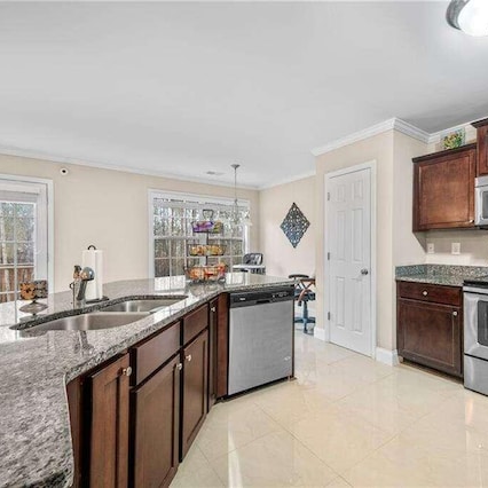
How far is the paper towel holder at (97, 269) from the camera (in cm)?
177.3
